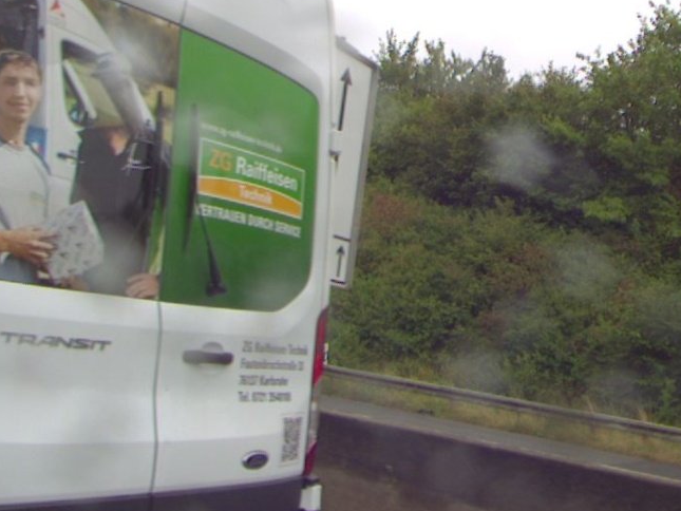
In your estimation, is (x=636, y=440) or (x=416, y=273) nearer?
(x=636, y=440)

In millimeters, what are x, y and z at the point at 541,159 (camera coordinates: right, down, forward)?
(6866, -3110, 35122)

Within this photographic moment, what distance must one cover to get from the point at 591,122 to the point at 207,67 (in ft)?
114

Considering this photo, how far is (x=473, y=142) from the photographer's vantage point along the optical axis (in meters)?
39.4

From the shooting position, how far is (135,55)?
3.03 metres

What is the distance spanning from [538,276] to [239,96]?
29.1 m

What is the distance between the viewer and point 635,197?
33.8 metres

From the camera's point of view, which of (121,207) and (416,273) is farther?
(416,273)

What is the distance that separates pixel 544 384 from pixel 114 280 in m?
27.4

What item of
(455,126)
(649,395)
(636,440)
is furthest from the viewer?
(455,126)

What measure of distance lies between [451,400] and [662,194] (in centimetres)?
1142

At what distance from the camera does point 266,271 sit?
137 inches

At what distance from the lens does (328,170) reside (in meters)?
3.78

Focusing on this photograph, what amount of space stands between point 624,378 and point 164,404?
1035 inches

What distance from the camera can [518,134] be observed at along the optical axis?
3543 centimetres

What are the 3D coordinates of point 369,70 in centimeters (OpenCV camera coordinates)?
(11, -66, 393)

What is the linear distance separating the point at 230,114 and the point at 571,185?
3508cm

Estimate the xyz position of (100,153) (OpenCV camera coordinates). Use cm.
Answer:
(-64, -26, 293)

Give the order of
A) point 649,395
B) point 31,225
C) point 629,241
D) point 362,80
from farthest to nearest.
point 629,241, point 649,395, point 362,80, point 31,225

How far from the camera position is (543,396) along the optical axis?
90.8ft

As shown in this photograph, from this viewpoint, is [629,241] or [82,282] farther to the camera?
[629,241]

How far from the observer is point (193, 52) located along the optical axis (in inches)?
126

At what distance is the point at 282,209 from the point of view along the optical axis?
3.53m
